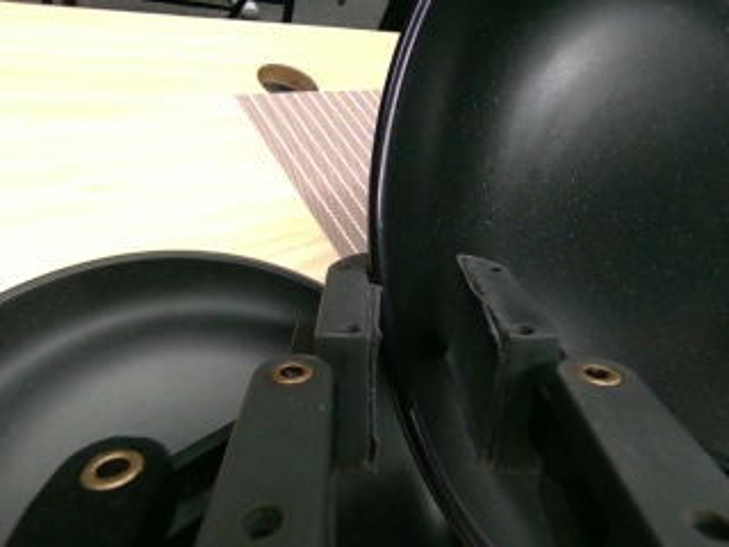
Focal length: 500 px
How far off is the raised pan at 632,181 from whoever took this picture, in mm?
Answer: 153 mm
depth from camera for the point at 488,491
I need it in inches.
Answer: 4 in
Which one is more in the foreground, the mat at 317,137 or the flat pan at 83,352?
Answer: The flat pan
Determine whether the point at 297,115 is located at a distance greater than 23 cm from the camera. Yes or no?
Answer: Yes
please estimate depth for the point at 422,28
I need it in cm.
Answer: 10 cm
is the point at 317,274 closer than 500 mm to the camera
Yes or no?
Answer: Yes
